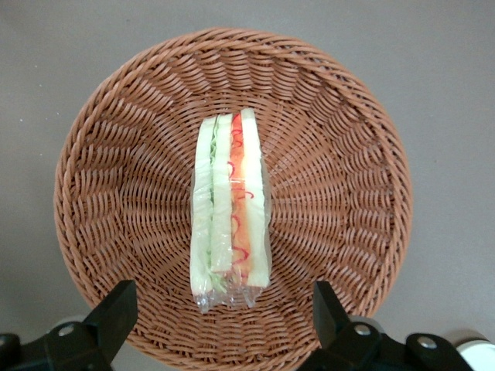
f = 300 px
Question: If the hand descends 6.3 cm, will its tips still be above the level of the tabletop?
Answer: yes

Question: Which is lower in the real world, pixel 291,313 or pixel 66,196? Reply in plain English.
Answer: It's pixel 291,313.

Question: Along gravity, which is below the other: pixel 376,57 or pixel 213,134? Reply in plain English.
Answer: Pixel 376,57 is lower.

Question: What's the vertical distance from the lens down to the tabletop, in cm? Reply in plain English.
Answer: The camera is at 29.5 cm.

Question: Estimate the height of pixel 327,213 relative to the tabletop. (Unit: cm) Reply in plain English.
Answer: Its height is 1.7 cm.

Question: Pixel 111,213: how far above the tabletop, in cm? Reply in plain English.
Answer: It's 1.9 cm up.

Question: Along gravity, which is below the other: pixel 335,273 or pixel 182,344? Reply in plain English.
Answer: Pixel 335,273 is lower.

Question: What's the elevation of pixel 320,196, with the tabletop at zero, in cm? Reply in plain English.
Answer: Its height is 1.7 cm.

